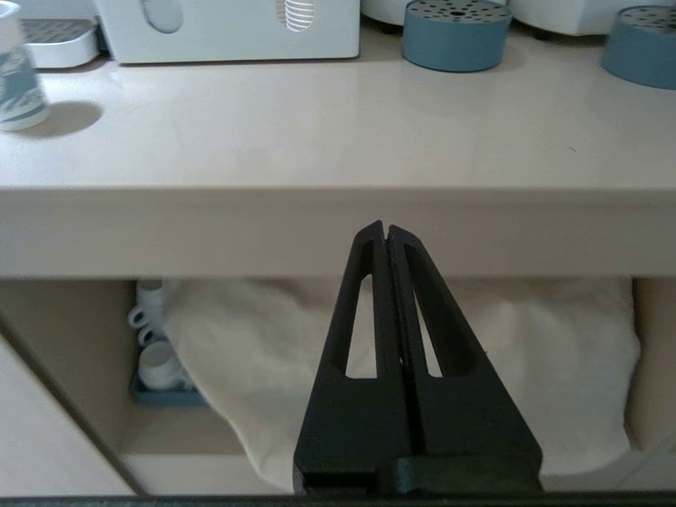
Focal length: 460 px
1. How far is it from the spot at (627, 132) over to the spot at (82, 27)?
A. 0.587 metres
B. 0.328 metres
A
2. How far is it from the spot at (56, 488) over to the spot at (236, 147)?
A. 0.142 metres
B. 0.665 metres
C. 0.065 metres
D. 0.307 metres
B
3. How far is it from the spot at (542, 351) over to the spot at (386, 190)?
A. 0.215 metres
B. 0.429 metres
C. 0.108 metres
B
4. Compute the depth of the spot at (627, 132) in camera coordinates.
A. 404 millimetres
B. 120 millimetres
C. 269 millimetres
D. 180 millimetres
A
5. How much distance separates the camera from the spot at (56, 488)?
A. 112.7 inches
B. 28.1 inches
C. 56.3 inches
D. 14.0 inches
B
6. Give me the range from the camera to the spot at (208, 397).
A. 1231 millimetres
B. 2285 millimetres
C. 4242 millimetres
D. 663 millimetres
D
